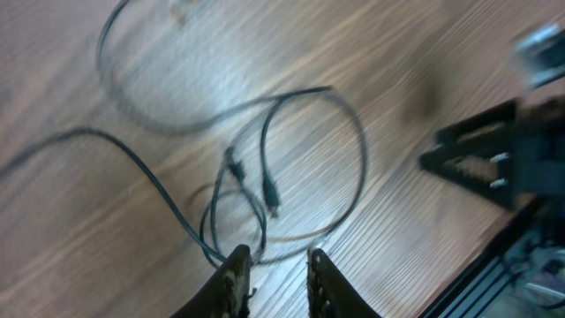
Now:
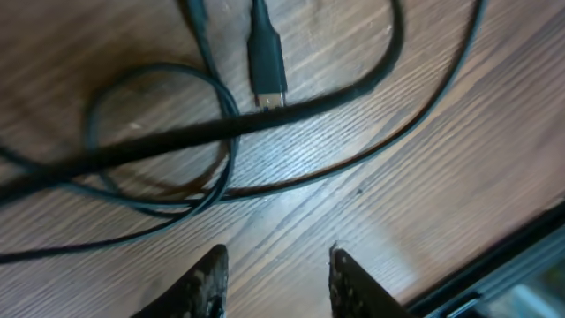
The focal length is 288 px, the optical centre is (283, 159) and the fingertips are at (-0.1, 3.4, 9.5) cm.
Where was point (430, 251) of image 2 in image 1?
[393, 297]
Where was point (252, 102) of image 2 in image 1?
[267, 209]
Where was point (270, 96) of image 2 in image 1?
[275, 206]
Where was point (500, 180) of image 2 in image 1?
[423, 242]
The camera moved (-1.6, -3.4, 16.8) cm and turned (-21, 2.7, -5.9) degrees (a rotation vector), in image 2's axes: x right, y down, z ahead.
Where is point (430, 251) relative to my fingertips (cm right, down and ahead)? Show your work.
In image 1: (393, 297)
Lens distortion: small
With the camera's turn undone = (393, 297) rotated by (21, -2.7, 5.9) degrees = (360, 190)
Disparity in x = 360 − 430 = -70 px
Pixels from centre = 360 − 283 = 77 px
Depth = (focal length × move right − pixels from centre × move ahead) / disparity = (288 × (-1.6) − 77 × 16.8) / (-70) = (-460.8 − 1293.6) / (-70) = -1754.4 / (-70) = 25.1 cm
Right of the camera = (x − centre x) × depth / focal length = (430 − 283) × 25.1 / 288 = 12.8 cm
Down from the camera = (y − centre y) × depth / focal length = (251 − 159) × 25.1 / 288 = 8.0 cm
Offset = (right, down, depth) − fingertips = (12.8, 8.0, 25.1) − (-0.1, 3.4, 9.5) = (12.9, 4.6, 15.6) cm
Would closing now pinch that exact spot? no
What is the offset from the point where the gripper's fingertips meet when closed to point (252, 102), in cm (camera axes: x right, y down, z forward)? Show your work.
In image 1: (267, 209)
Lens distortion: small
With the camera's turn undone = (267, 209) rotated by (21, -2.7, 5.9) degrees = (254, 100)
Disparity in x = 254 − 252 = 2 px, too small to triangulate
Depth by eye ≈ 13.9 cm
Right of the camera = (x − centre x) × depth / focal length = (252 − 283) × 13.9 / 288 = -1.5 cm
Down from the camera = (y − centre y) × depth / focal length = (102 − 159) × 13.9 / 288 = -2.8 cm
Offset = (right, down, depth) − fingertips = (-1.5, -2.8, 13.9) − (-0.1, 3.4, 9.5) = (-1.4, -6.2, 4.4) cm
Would closing now pinch that exact spot? no
